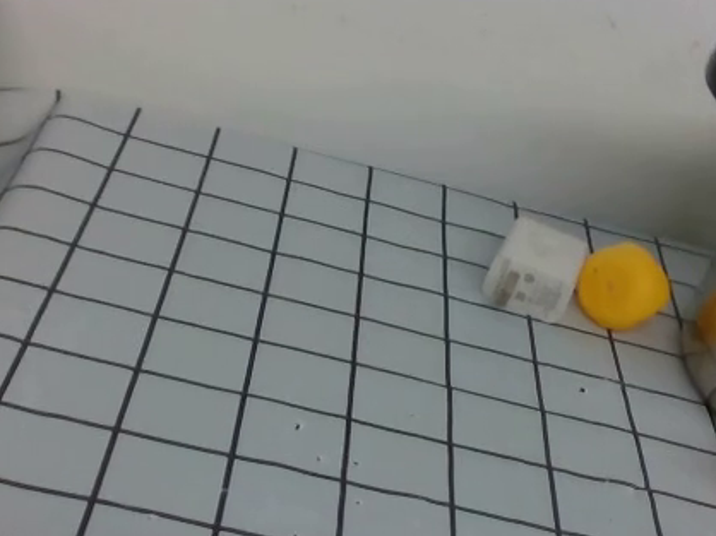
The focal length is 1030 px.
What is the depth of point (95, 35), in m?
0.673
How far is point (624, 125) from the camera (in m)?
0.703
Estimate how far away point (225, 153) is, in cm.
67.5
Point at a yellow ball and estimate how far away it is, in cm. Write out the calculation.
Location: (620, 281)
Edges: (585, 310), (656, 262)
Size in pixels = √((656 − 585)² + (310 − 262)²) = 86 px
Real size ≈ 4.8 cm
Distance = focal length × real size ÷ size in pixels = 1030 × 4.8 ÷ 86 = 57.5 cm
